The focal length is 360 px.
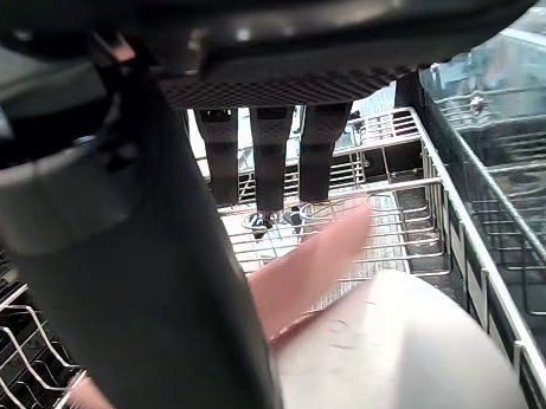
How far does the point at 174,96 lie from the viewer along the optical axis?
7.3cm

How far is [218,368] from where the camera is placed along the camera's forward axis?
0.065 meters

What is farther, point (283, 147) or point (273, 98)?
point (283, 147)

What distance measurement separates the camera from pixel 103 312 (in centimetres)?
5.4

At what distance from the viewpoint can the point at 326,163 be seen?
15.0 cm

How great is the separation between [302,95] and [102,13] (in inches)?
1.88

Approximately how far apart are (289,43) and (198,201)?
0.028 meters

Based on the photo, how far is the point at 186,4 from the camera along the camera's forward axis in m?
0.044

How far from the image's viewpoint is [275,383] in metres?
0.079

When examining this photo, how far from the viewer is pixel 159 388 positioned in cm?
6.3

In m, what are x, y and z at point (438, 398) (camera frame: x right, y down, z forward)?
(0.058, 0.069, 0.131)

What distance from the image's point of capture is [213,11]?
45 millimetres

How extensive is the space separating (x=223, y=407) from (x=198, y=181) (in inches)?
1.76

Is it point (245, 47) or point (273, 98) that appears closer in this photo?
point (245, 47)

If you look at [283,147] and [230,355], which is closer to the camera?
[230,355]

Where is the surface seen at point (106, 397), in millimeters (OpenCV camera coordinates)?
(-31, 36, 64)

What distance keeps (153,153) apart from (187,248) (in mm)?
16
